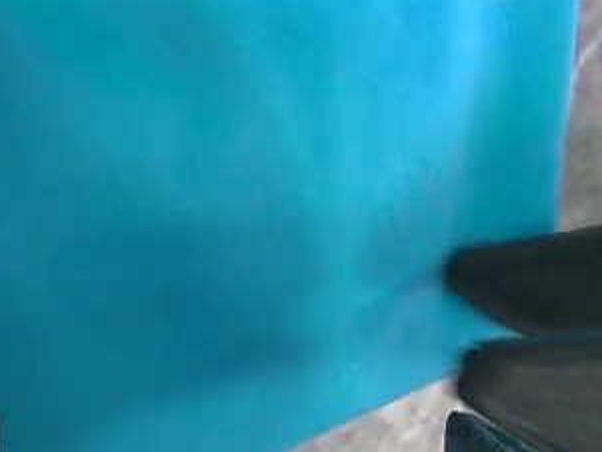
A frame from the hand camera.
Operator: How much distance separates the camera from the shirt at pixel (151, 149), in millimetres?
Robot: ~187 millimetres.
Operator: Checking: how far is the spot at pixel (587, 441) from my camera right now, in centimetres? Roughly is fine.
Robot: ~16 centimetres.
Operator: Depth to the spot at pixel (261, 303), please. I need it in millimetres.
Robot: ~213 millimetres.
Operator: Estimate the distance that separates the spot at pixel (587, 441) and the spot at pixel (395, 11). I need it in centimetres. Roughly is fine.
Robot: ~12 centimetres.
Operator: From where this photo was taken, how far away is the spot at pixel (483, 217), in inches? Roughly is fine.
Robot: ~10 inches.
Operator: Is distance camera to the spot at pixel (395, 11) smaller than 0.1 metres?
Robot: No.
